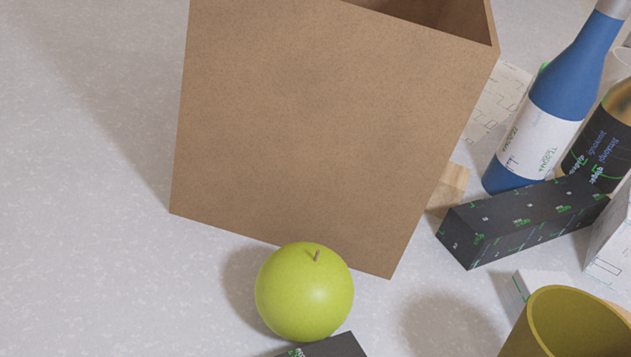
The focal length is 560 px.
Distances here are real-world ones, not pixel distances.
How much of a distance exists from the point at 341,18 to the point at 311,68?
0.041 m

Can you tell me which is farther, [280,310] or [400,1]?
[400,1]

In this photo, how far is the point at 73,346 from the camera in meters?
0.369

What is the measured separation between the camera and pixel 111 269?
0.423m

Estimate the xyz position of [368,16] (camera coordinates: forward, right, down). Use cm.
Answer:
(34.9, 3.3, -10.1)

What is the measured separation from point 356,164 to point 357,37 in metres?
0.099

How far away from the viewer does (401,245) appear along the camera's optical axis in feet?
1.498

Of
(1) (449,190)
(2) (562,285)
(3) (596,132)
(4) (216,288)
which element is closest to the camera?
(2) (562,285)

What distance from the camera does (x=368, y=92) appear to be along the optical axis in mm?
380

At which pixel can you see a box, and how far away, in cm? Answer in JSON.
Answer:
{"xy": [519, 219], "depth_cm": 52.8}

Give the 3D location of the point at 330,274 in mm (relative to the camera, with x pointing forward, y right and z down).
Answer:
(383, 10, 66)

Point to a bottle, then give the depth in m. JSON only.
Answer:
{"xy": [556, 104], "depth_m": 0.535}

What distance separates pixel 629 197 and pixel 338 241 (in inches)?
11.42

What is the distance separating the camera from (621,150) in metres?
0.608

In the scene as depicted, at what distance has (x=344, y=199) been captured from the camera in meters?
0.439

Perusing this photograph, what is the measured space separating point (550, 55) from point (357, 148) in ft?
2.417

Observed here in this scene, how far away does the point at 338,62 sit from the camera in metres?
0.371

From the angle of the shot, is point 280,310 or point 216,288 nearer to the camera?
point 280,310

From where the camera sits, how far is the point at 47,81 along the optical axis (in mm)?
587
